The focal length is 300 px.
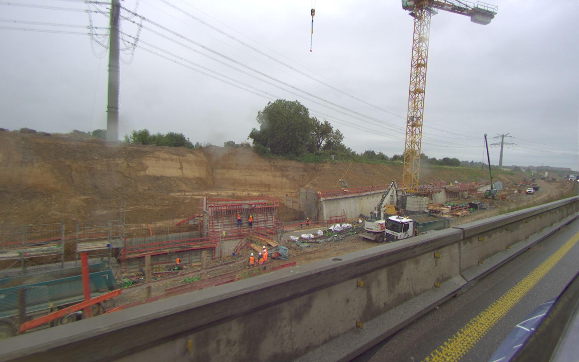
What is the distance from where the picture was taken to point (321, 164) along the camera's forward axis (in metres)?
67.0

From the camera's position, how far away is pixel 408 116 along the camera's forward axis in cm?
4621

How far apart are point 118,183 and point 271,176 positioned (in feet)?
96.5

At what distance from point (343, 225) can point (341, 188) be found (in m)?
16.0

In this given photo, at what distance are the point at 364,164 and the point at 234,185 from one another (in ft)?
104

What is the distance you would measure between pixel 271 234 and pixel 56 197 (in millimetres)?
29838

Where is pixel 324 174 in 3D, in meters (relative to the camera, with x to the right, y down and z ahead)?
(7.86, -0.55, 59.85)

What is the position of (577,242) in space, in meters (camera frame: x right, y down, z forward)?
(6.85, 1.46, 7.03)

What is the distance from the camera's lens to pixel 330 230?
132 feet

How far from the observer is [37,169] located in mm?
42484

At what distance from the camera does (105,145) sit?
5600cm

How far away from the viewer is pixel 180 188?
5526 centimetres

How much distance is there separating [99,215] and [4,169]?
14356 mm

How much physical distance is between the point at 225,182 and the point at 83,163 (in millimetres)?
25503

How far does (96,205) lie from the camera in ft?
144

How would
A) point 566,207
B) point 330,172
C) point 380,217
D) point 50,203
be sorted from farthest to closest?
point 330,172 → point 50,203 → point 380,217 → point 566,207

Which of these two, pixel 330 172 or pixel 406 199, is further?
pixel 330 172

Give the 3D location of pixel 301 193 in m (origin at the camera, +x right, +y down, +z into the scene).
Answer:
(2.87, 2.85, 54.10)

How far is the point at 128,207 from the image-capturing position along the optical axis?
4542 cm

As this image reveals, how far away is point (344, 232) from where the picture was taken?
39849 millimetres

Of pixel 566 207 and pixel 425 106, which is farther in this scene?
pixel 425 106

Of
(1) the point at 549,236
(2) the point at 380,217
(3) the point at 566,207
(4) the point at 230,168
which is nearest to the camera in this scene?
(1) the point at 549,236

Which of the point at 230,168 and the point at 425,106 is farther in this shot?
the point at 230,168
